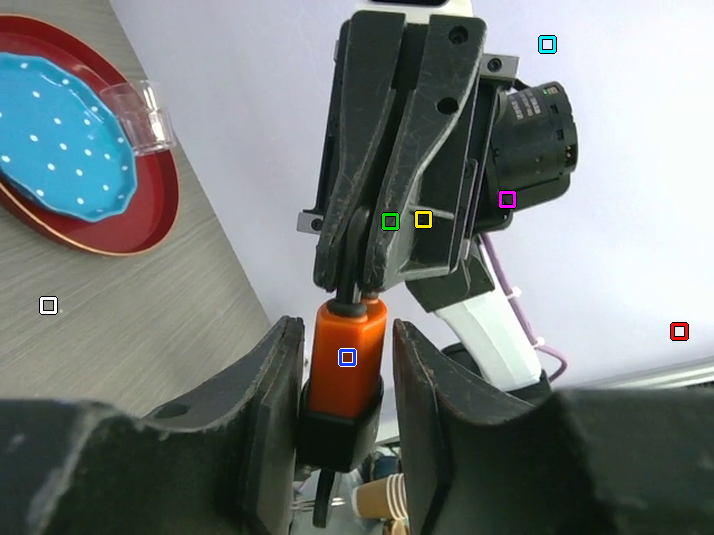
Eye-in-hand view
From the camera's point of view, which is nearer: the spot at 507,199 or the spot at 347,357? the spot at 347,357
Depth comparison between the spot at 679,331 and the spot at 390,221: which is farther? the spot at 679,331
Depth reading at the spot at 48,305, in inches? 18.0 inches
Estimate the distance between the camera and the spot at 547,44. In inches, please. 26.0 inches
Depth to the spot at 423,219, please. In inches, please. 6.9 inches
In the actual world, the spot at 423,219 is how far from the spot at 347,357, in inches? 3.0 inches
